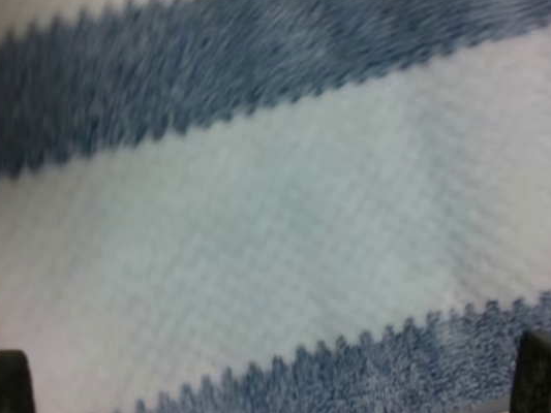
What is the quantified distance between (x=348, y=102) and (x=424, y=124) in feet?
0.09

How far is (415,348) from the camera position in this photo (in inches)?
8.99

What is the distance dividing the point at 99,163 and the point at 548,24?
16.3 cm

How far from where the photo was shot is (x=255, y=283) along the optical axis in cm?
22.2

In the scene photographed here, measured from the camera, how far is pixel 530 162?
0.23 meters

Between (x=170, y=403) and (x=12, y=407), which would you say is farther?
(x=170, y=403)

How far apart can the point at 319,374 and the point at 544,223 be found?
9.8 centimetres

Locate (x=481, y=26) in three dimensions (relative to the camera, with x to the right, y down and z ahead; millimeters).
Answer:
(71, -62, 222)

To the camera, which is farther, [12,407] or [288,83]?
[288,83]

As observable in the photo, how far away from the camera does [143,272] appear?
0.22m

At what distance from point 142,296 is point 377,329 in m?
0.09

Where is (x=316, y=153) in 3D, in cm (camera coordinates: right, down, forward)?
(1.4, -1.9, 22.0)

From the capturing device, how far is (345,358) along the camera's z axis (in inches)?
8.92

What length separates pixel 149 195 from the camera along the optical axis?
216 mm

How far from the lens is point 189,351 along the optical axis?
0.727 ft

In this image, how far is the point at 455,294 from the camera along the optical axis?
229 millimetres

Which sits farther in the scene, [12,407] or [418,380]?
[418,380]

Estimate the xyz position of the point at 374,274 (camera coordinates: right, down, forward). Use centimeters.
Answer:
(3.6, 2.4, 22.6)

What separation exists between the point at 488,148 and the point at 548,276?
52 millimetres

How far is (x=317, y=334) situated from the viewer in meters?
0.23

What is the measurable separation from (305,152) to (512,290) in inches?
3.56
